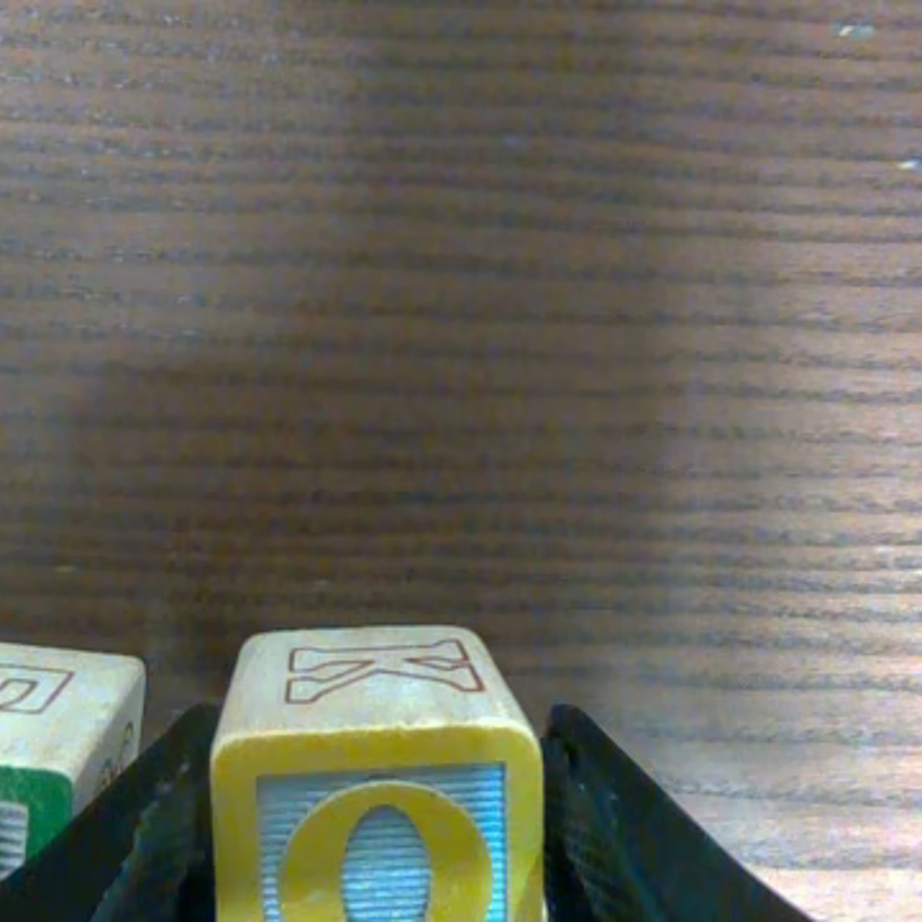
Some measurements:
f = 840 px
Q1. Estimate the distance between the camera and the cube at (377,790). (Unit: inches) Return JSON.
A1. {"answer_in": 2.9}

